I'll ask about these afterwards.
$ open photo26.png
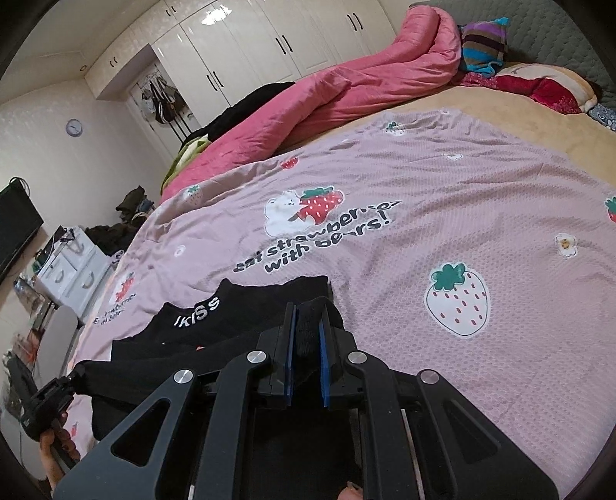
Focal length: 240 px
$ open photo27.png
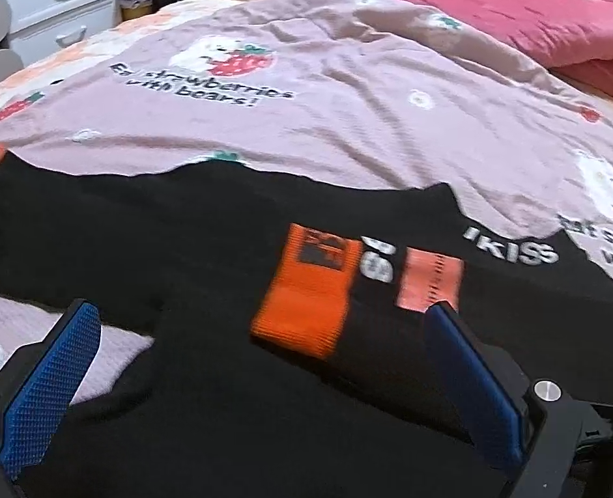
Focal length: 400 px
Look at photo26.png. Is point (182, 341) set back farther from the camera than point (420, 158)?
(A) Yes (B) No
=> B
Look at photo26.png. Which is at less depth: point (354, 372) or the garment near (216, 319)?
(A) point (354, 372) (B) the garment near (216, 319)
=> A
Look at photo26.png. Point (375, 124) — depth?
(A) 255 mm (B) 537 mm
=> B
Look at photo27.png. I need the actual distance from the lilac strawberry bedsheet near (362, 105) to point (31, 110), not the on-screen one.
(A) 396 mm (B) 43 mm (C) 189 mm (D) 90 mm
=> A
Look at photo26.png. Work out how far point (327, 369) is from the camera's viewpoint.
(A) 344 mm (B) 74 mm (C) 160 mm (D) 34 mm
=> B
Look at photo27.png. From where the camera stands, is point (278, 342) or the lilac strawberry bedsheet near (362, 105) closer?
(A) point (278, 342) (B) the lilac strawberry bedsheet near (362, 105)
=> A
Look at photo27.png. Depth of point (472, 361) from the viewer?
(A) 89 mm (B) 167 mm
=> A
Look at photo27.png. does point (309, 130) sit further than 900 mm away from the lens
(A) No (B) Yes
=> A
